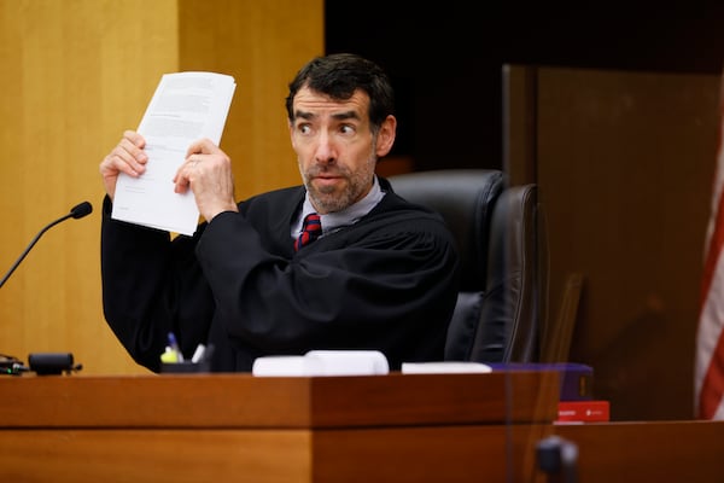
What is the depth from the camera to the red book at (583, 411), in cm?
689.9
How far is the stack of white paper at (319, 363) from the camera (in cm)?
683.4
